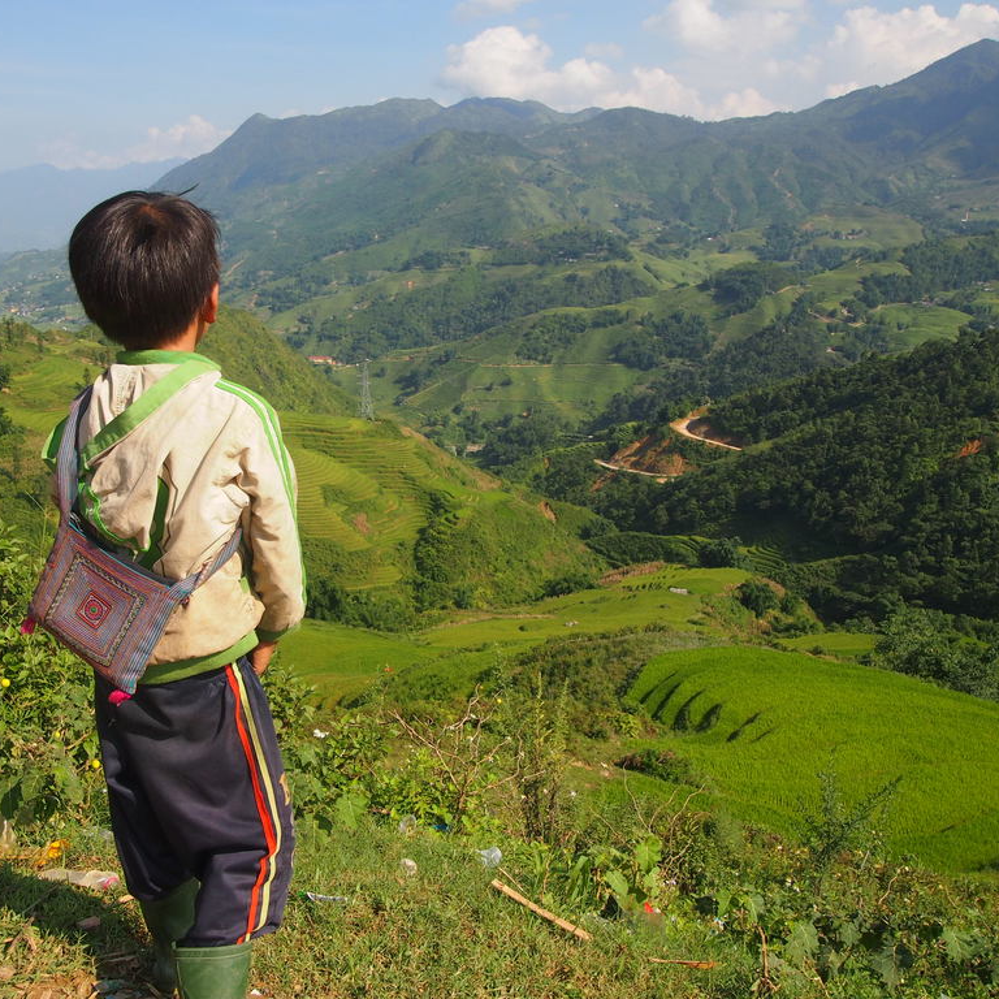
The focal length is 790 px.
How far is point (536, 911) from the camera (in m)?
2.812
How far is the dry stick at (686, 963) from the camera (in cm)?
271.9
